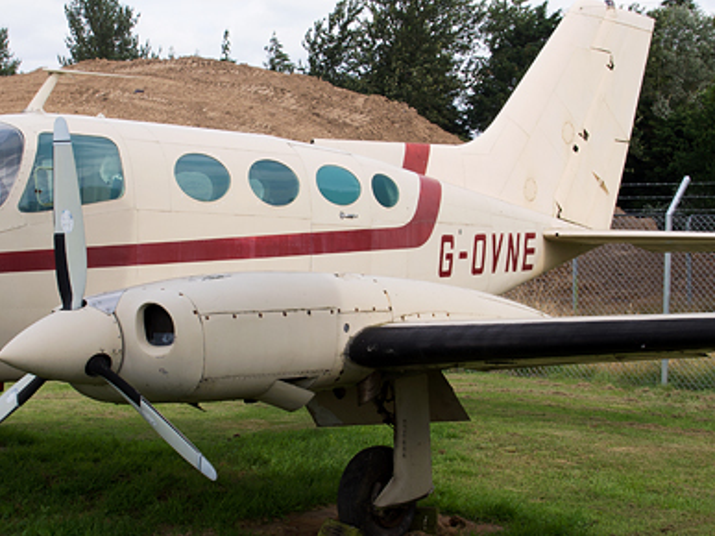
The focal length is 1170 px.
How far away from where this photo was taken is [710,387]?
15581mm

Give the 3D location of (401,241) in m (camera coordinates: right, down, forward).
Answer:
(0.34, -0.21, 9.20)

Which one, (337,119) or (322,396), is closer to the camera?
(322,396)

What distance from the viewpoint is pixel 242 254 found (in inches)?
321

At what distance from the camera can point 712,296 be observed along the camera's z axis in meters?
19.7

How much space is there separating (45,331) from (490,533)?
11.8 ft

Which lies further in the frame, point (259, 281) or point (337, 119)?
point (337, 119)

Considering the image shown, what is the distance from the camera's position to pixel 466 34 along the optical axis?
189 feet

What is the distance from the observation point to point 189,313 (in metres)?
6.12

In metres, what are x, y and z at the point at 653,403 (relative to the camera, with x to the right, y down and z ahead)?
(3.54, 1.64, 14.14)

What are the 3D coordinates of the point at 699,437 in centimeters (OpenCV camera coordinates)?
(344, 171, 1190)

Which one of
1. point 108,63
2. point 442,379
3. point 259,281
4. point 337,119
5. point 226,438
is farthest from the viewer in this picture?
point 108,63

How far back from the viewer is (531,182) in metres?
11.4

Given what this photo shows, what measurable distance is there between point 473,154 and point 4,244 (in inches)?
202

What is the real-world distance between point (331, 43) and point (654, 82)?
1849 centimetres

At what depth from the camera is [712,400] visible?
47.3ft

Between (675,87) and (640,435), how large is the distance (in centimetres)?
4257

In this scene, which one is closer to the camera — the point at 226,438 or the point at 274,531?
the point at 274,531

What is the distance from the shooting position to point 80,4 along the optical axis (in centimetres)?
7081

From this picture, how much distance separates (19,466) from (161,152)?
3232 mm

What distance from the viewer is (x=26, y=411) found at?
42.0 ft

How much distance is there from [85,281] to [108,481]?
2.85 meters

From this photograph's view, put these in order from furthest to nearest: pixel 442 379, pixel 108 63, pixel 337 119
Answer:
pixel 108 63
pixel 337 119
pixel 442 379
